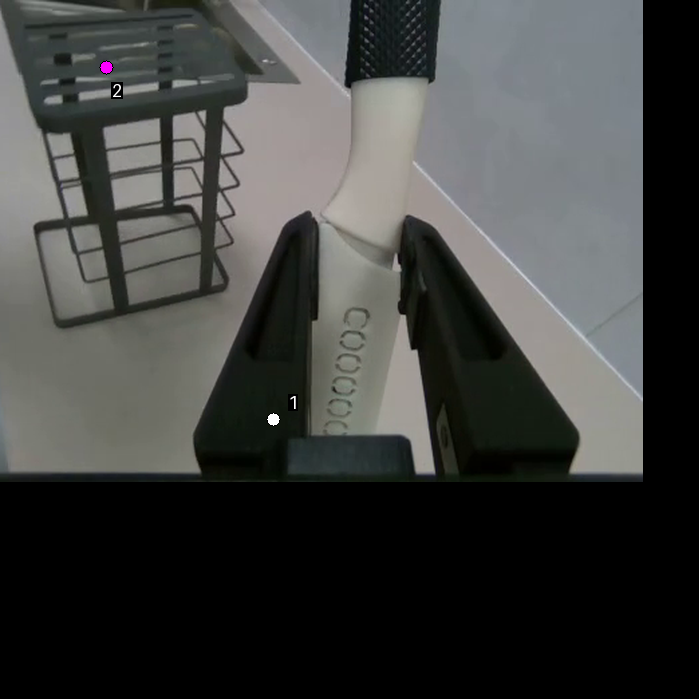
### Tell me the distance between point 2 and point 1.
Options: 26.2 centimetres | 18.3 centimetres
26.2 centimetres

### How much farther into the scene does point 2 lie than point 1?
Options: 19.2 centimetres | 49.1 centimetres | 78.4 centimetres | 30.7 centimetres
19.2 centimetres

